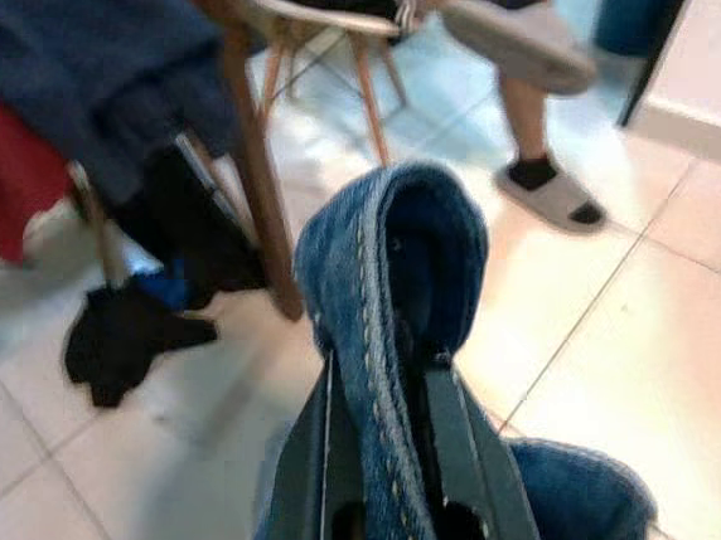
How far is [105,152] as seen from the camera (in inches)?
16.42

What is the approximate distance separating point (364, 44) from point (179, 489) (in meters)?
0.921

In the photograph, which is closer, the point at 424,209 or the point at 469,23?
the point at 424,209

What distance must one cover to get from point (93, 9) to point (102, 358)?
0.734 m

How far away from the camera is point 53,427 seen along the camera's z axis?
900 mm

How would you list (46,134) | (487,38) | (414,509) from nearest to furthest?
(414,509)
(46,134)
(487,38)

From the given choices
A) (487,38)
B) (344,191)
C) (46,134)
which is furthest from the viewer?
(487,38)

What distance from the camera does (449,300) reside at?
0.345ft

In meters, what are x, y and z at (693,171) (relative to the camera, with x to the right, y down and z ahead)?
(0.780, -0.230, 1.219)

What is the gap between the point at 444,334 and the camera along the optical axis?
0.107 metres

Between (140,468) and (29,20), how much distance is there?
2.377 ft

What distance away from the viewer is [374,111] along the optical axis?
1175mm

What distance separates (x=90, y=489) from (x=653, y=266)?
1.117 metres

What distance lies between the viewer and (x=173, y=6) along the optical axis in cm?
41.0

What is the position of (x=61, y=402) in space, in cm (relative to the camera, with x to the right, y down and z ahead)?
(-55.4, 24.5, 93.2)

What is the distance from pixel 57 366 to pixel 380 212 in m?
1.096

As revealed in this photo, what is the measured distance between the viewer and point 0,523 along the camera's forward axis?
2.638 feet

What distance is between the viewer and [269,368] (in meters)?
0.955

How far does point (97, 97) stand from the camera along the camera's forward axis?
1.280ft

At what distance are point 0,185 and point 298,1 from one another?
73.8cm

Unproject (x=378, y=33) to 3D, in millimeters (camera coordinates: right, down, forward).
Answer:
(34, -443, 967)

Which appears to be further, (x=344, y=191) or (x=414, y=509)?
(x=344, y=191)

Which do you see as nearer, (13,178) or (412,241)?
(412,241)
